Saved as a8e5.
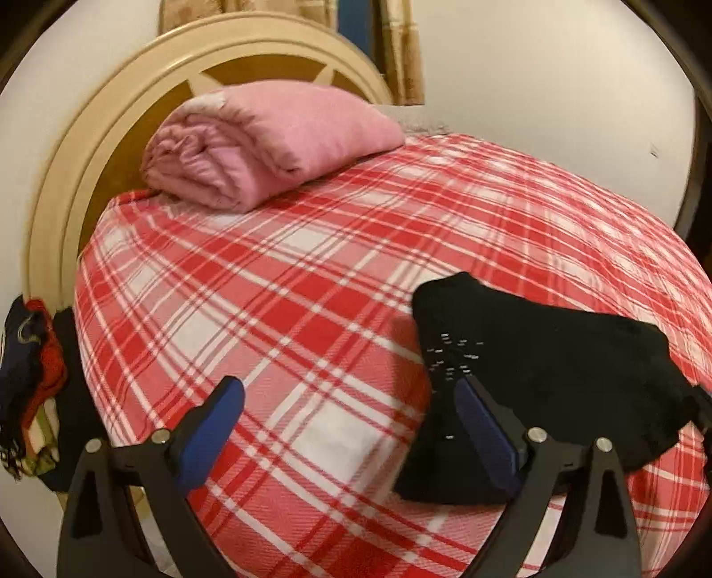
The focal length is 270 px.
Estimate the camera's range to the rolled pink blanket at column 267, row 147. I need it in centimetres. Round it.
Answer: 33 centimetres
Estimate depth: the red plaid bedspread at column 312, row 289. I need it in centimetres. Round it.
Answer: 26 centimetres
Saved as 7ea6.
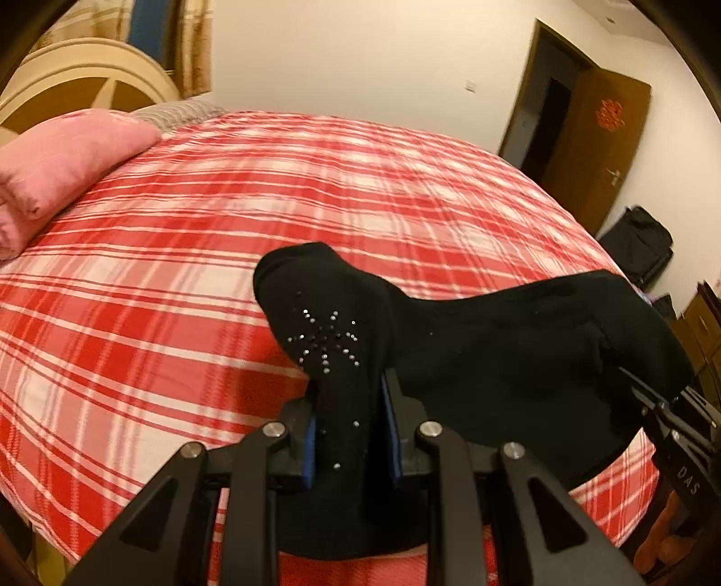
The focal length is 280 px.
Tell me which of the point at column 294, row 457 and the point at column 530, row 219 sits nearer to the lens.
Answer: The point at column 294, row 457
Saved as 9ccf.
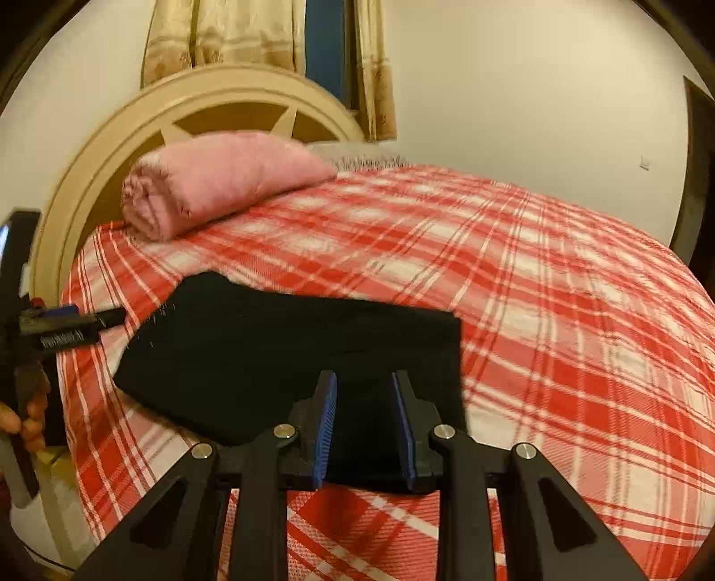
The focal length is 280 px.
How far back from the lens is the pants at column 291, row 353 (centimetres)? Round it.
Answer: 19 centimetres
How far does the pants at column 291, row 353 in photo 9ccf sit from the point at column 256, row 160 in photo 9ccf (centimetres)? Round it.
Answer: 59 centimetres
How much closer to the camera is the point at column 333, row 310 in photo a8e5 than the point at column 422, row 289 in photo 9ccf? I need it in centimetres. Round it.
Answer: 8 centimetres
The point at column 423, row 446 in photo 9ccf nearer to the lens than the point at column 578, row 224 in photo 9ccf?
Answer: Yes
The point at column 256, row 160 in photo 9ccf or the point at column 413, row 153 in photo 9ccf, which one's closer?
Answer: The point at column 256, row 160 in photo 9ccf
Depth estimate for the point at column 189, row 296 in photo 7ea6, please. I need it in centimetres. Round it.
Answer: 22 centimetres
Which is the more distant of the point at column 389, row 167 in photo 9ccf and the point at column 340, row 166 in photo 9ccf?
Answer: The point at column 389, row 167 in photo 9ccf
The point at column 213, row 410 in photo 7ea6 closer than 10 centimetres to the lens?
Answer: No
